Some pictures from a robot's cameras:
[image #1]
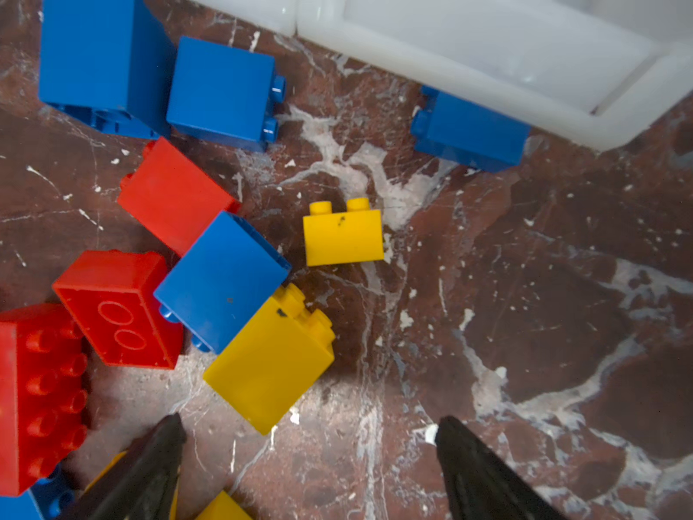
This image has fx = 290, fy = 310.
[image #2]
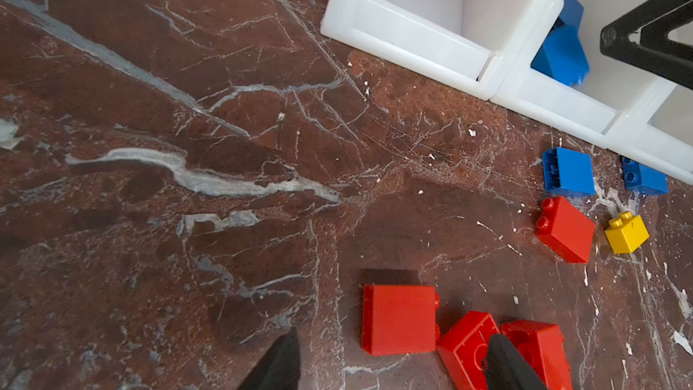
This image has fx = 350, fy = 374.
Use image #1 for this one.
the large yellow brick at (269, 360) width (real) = 0.031 m
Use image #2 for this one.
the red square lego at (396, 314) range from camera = 0.188 m
